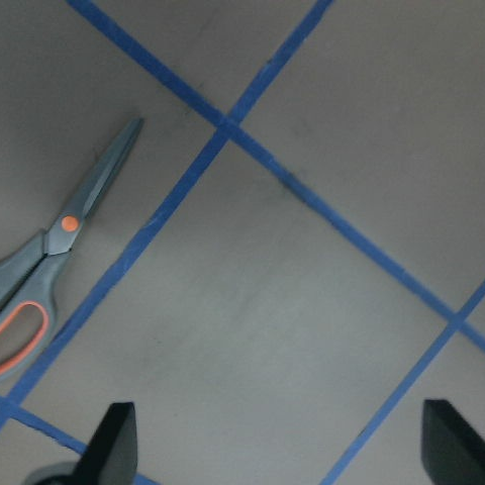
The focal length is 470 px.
- Compute the left/right, up/down and forward/back components of the move to the scissors, in the hand frame.
(A) right 15.4 centimeters / up 1.8 centimeters / forward 14.0 centimeters (B) left 15.4 centimeters / up 1.8 centimeters / forward 14.0 centimeters
- B
- Is the handle at pixel (35, 293) positioned less than 10 centimeters from the arm's fingertips?
(A) Yes (B) No
- B
